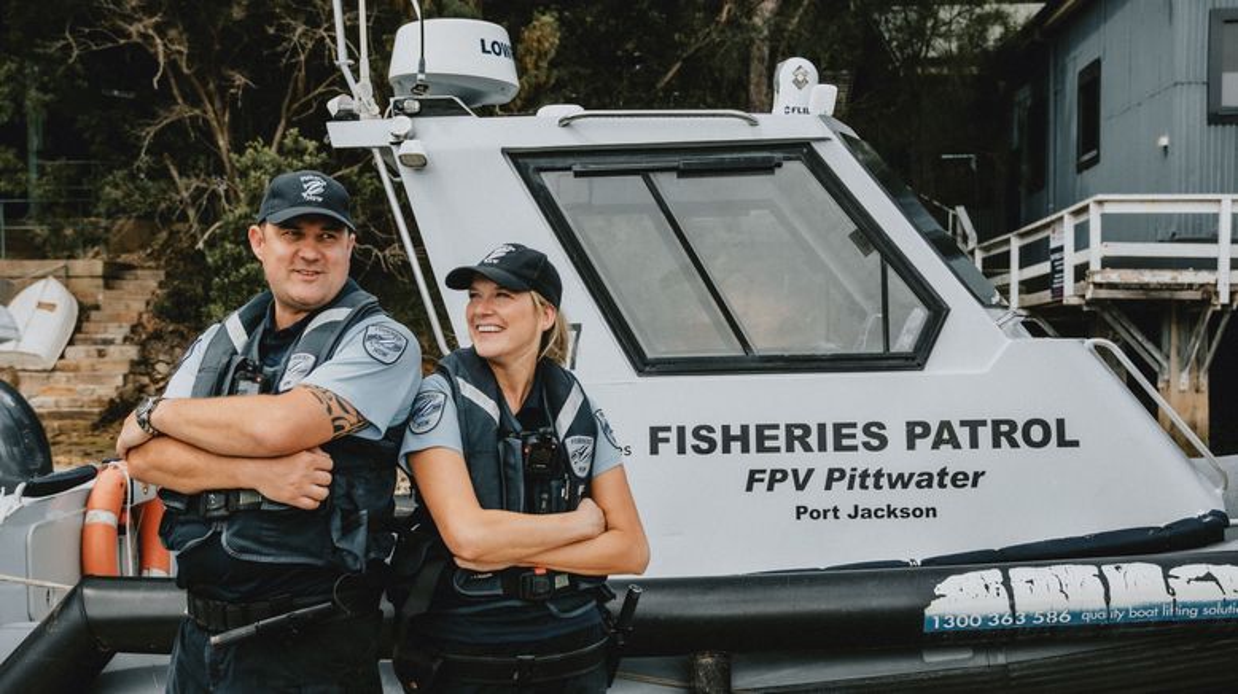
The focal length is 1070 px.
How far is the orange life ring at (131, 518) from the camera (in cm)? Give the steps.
Edge pixels: (115, 462), (115, 576)
Physical size ≈ 32.6 cm
Size in pixels = 576 - 462 = 114 px
Depth = focal length · physical size / size in pixels = 1070 · 32.6 / 114 = 306.0 cm
